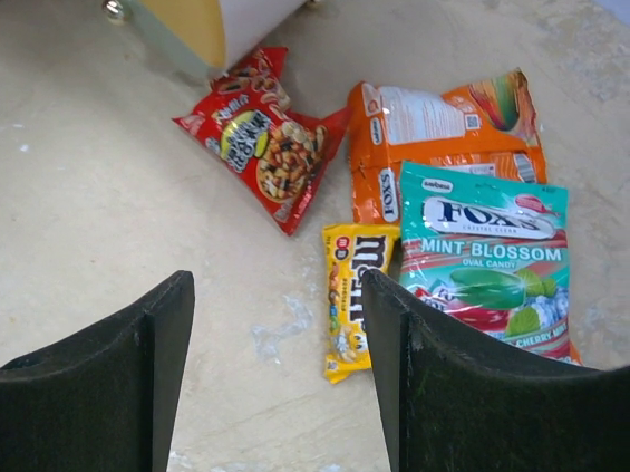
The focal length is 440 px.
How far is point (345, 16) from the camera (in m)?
0.414
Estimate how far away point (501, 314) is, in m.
0.313
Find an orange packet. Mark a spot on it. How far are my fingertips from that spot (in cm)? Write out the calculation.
Where the fingertips would meet: at (277, 278), depth ≈ 15.0 cm
Orange packet: at (475, 127), depth ≈ 35.6 cm
Ahead = object depth − fingertip depth = 35.6 − 15.0 = 20.6 cm
Right of the fingertips ≈ 16.0 cm
Down from the fingertips ≈ -10.0 cm
Straight-line distance = √(ahead² + right² + down²) = √(20.6² + 16.0² + (-10.0)²) = 27.9 cm
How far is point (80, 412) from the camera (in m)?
0.066
